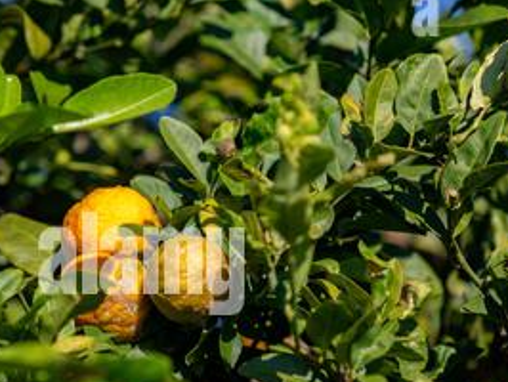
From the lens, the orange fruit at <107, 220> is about 113.6 cm away.
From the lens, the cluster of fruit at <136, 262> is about 112.6 cm away.
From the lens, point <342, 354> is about 100.8 cm away.
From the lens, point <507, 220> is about 143.4 cm away.
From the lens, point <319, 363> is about 104.3 cm away.
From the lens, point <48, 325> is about 102.4 cm away.
